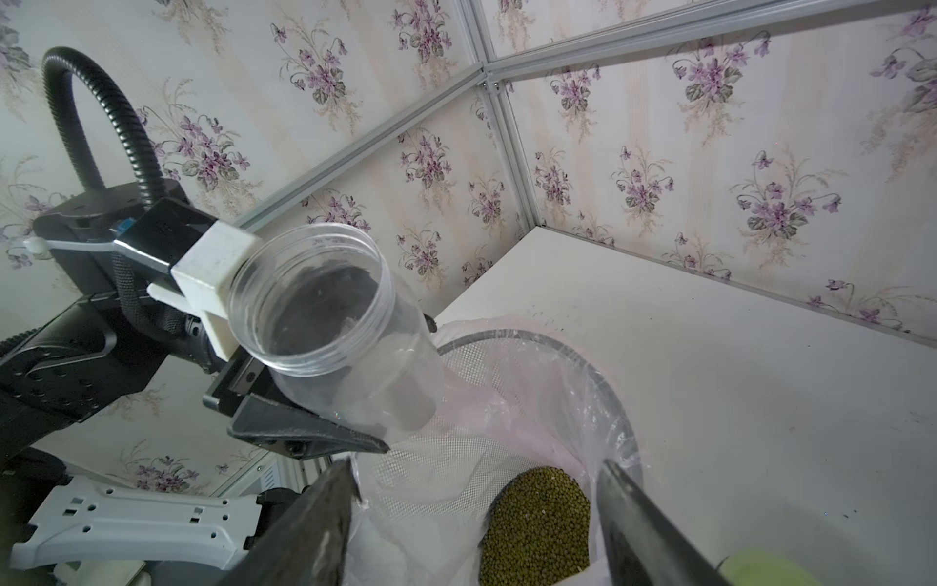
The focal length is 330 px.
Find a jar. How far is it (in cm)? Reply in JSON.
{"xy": [343, 379], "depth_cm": 14.5}
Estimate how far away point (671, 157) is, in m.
0.568
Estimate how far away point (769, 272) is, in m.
0.548
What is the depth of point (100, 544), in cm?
33.0
